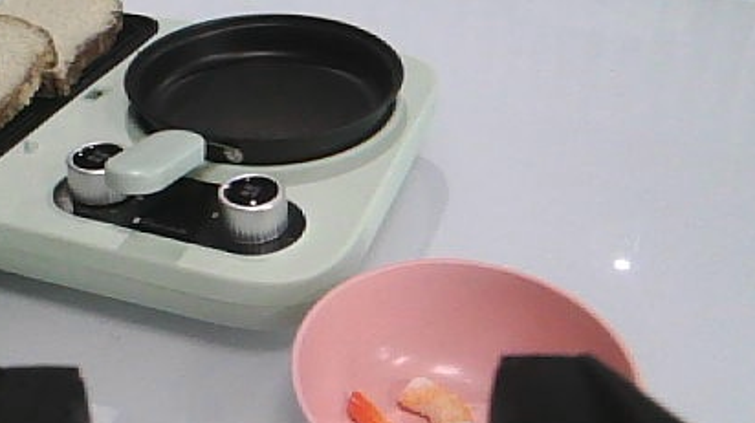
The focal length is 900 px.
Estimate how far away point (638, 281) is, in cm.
48.4
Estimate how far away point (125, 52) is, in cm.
61.0
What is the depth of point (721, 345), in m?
0.44
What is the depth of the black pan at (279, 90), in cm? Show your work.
Actual size: about 15.7 cm
Edges: (127, 89), (398, 89)
Size in the image = 398 - 127 = 271 px
Distance from the camera = focal length * actual size / size in the image = 900 * 15.7 / 271 = 52.1 cm
